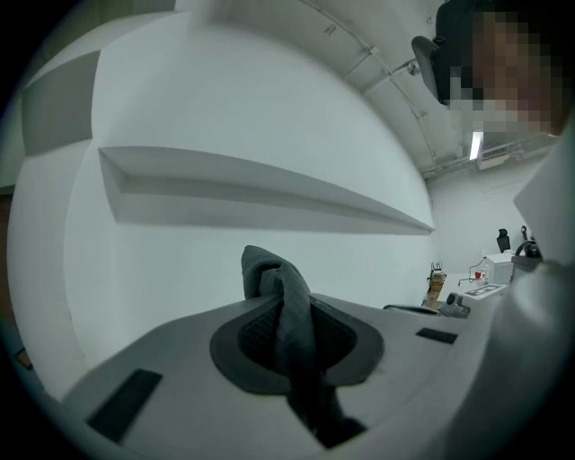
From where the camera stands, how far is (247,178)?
0.409m

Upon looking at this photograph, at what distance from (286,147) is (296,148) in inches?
1.44

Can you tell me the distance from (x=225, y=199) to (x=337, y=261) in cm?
55.1

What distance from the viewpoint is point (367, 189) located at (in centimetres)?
56.7

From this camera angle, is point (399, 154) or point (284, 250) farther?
point (399, 154)

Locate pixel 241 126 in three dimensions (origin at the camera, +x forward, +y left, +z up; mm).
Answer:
(297, 124, 274)

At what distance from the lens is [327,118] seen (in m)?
0.511

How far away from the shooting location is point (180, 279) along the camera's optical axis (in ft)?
1.022

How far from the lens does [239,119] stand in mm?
296

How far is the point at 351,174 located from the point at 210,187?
1.765 feet

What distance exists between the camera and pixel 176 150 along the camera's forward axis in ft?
0.789

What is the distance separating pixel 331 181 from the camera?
1.484ft

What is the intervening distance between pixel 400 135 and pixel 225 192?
285.9 centimetres

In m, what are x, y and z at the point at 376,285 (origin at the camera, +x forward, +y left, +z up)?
(0.798, -0.609, -0.385)

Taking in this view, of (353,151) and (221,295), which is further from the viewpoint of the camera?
(353,151)

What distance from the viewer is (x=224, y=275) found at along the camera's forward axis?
14.85 inches

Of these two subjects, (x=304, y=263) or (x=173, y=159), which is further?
(x=304, y=263)

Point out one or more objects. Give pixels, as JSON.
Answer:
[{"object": "cloth", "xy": [274, 279]}]
